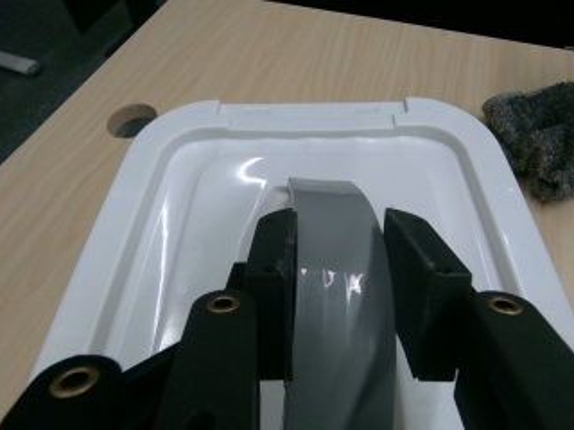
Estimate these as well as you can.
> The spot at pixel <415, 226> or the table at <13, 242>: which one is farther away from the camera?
The table at <13, 242>.
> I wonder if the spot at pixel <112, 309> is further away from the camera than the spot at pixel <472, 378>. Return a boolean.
True
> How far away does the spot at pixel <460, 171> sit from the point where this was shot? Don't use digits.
Seventeen centimetres.
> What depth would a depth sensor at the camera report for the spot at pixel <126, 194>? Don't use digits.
Sixteen centimetres.
